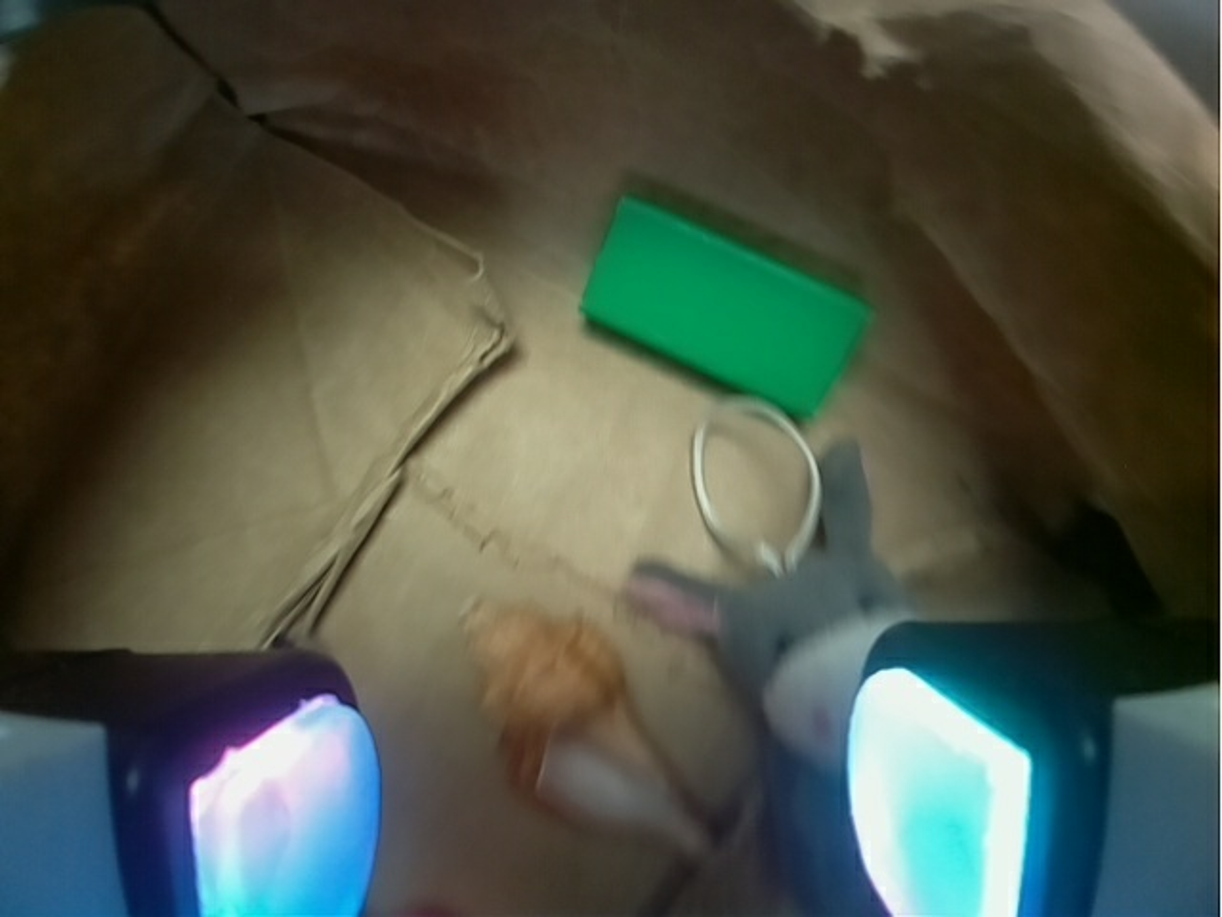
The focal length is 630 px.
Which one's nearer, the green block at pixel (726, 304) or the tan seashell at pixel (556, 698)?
the tan seashell

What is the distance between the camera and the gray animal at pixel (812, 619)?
4.5 inches

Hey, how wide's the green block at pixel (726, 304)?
1.1 inches

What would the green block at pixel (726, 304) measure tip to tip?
2.4 inches

